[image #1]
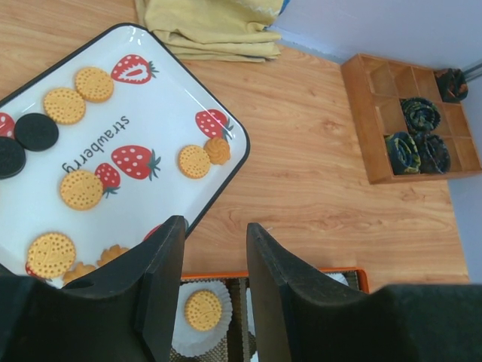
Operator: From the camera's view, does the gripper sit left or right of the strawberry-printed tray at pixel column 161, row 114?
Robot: right
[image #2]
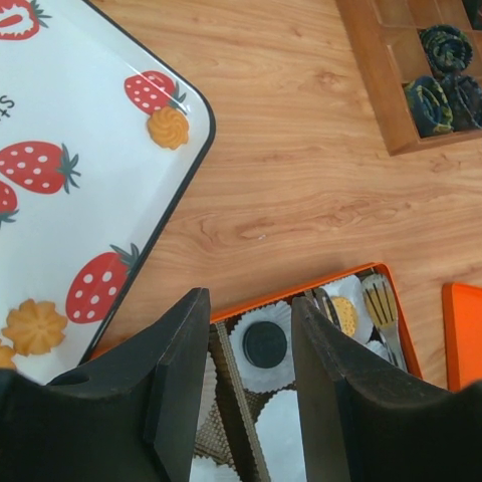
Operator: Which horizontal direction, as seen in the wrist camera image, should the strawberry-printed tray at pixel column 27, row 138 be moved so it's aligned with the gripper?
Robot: right
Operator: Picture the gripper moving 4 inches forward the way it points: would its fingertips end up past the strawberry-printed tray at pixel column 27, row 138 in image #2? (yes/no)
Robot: No.
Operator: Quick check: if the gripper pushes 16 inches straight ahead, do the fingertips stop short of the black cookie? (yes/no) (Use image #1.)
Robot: No.
